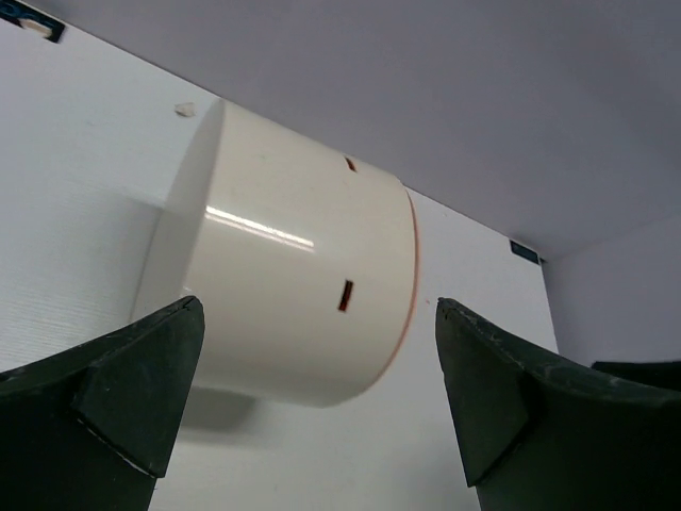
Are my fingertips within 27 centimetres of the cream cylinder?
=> yes
